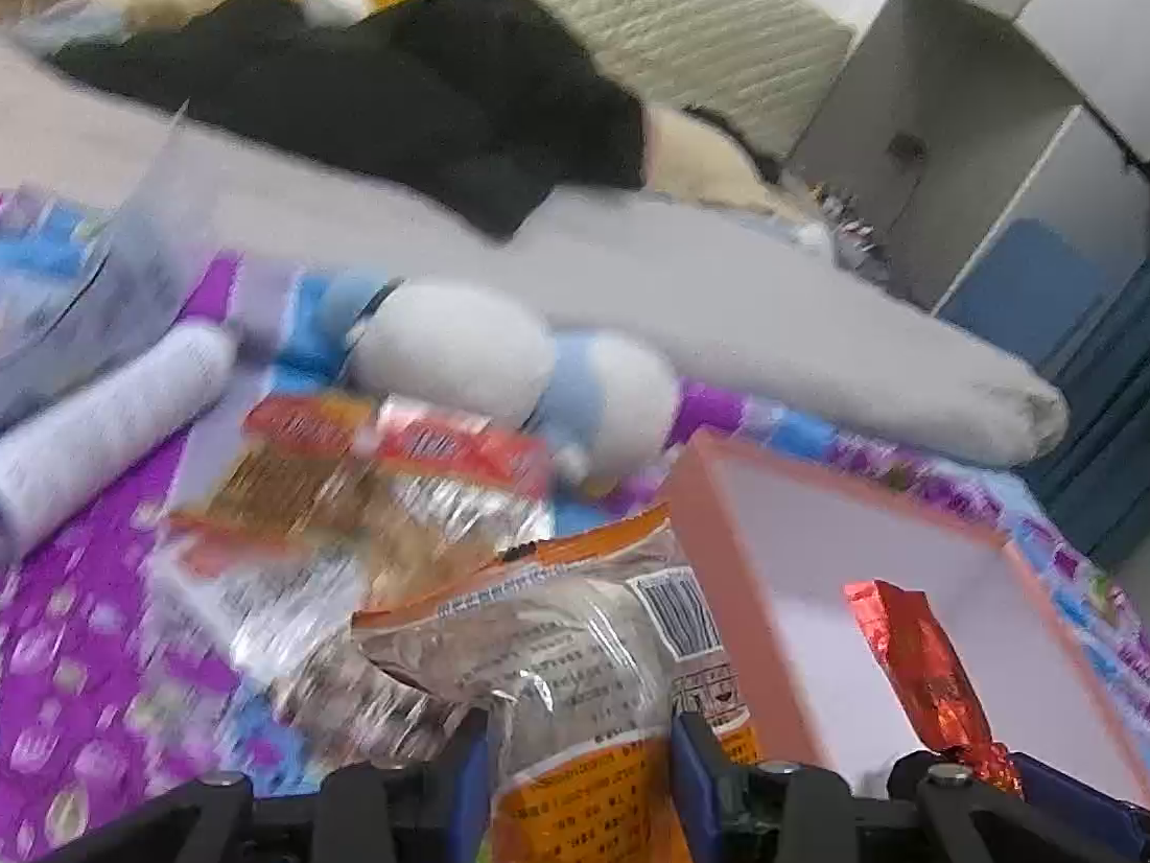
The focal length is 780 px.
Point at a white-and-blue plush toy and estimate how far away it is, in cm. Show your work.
Location: (590, 393)
Opposite edges: (328, 288), (666, 441)
Size in the image = √((666 - 328)² + (441 - 288)²) = 371 px
Real size ≈ 26.7 cm
Depth = focal length × real size / size in the image = 780 × 26.7 / 371 = 56.1 cm
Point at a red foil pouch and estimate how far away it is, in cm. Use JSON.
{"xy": [898, 624], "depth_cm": 21.6}
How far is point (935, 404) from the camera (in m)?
0.955
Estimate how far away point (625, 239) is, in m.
0.873
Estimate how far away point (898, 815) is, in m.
0.092
